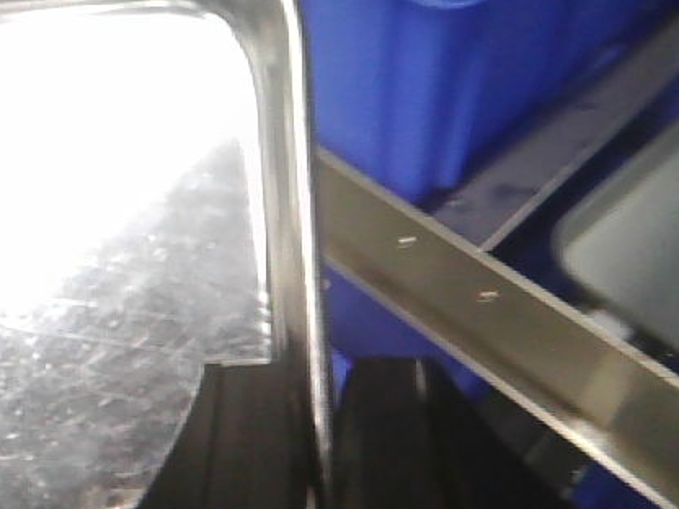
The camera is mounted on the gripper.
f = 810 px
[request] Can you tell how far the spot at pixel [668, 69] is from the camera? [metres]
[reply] 0.534 metres.
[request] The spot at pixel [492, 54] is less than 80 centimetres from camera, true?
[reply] Yes.
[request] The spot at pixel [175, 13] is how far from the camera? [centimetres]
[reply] 16.5 centimetres.
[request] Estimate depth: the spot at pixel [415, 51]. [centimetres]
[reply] 39.6 centimetres.
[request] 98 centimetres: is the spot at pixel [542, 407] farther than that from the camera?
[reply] No.
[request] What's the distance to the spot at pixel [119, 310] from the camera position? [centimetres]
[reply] 15.3 centimetres.
